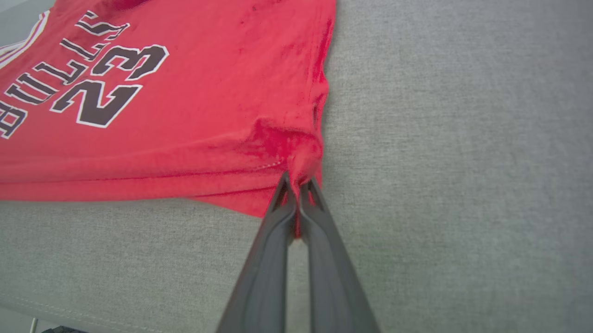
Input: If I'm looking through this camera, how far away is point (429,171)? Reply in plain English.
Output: Point (429,171) is at a depth of 13.8 cm.
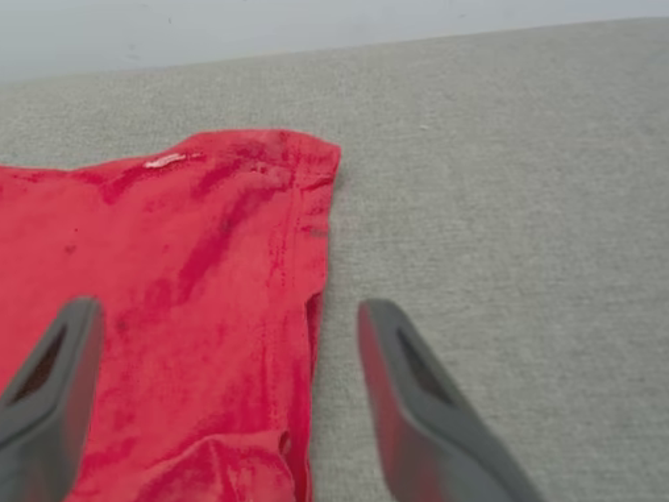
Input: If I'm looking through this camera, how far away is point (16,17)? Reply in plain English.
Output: Point (16,17) is at a depth of 53.4 cm.
